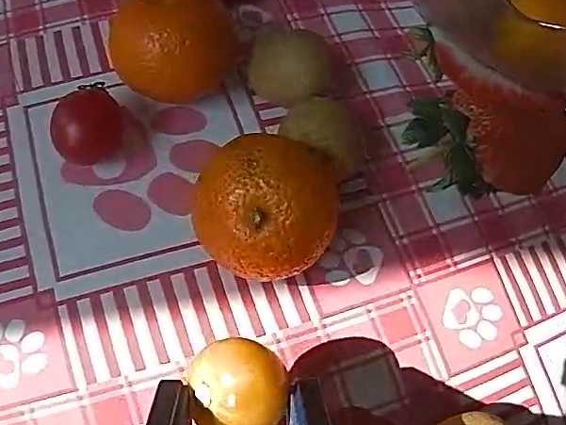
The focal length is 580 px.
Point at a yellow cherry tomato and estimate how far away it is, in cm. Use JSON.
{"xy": [237, 390], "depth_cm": 11.2}
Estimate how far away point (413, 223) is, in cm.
17.2
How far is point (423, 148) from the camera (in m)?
0.183
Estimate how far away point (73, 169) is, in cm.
16.8
